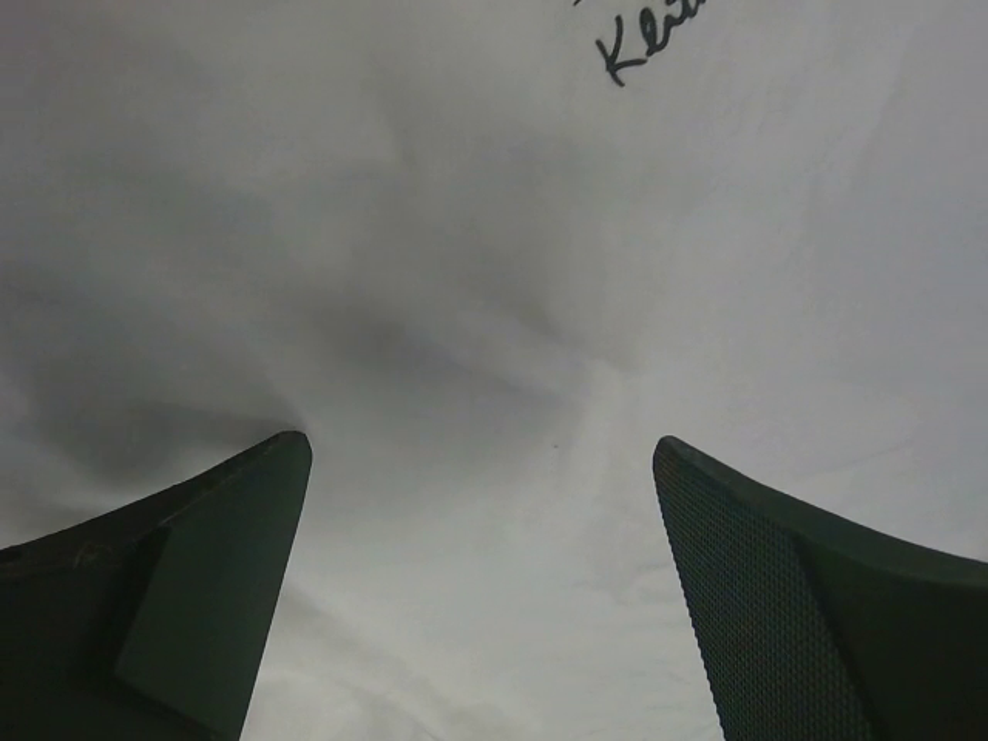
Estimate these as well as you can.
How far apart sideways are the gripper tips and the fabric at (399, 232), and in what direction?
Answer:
left by 1.7 centimeters
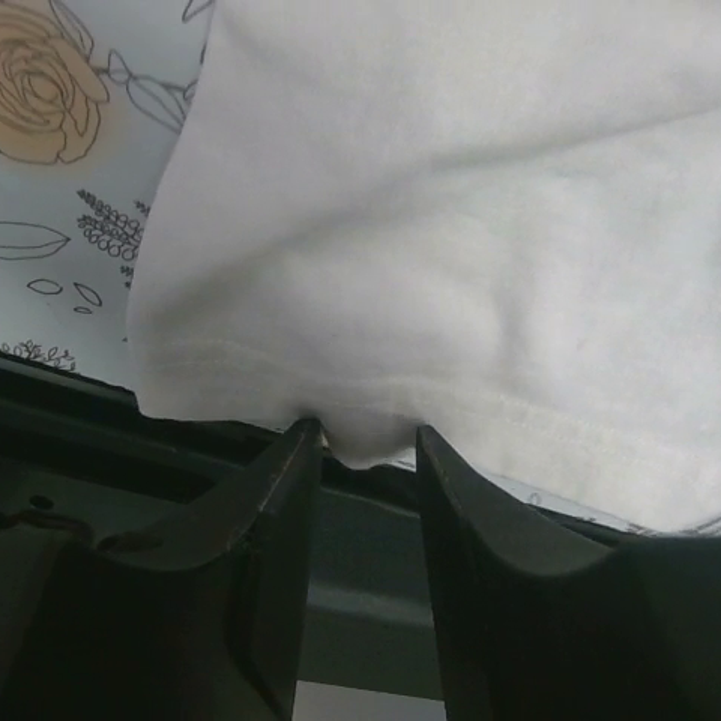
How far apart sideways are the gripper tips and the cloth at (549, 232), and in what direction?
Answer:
right by 3.9 centimeters
